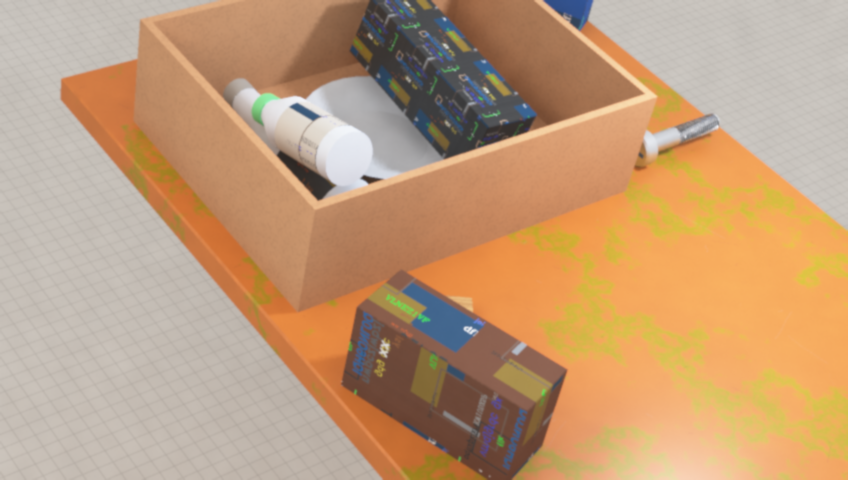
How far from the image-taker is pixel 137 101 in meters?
1.51

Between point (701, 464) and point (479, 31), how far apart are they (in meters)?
0.59

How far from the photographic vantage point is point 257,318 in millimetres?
1375

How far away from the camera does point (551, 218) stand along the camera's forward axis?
5.021 ft

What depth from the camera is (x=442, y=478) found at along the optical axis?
4.119 feet

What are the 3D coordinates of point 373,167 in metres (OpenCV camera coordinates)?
(-0.050, -0.071, 1.530)

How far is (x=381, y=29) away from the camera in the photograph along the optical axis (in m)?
1.55

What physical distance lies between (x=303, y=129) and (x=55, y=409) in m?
1.03

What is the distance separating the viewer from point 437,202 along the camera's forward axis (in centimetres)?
139.4

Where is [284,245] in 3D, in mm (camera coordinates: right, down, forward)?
(-122, 5, 1354)

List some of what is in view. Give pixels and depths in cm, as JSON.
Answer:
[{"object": "bottle", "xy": [314, 137], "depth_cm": 137.0}, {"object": "box", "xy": [438, 77], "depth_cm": 150.7}]

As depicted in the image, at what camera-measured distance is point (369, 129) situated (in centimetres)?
157.7

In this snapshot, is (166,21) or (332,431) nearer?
(166,21)

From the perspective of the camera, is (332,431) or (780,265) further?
(332,431)

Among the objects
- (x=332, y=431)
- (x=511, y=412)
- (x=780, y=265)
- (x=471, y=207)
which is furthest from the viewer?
(x=332, y=431)

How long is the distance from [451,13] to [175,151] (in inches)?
15.44

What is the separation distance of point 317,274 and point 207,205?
0.532 ft

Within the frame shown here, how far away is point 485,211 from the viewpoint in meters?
1.45
